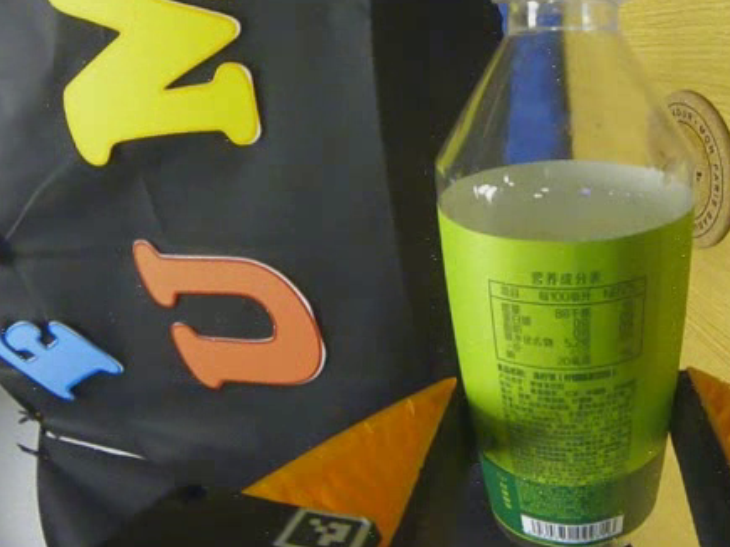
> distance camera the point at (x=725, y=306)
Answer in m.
0.237 m
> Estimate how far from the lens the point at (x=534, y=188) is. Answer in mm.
91 mm
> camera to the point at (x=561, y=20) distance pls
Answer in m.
0.088 m
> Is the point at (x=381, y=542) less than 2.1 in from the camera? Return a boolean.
False
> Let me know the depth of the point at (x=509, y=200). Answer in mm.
93 mm
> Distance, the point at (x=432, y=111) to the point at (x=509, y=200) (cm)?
54.5 cm
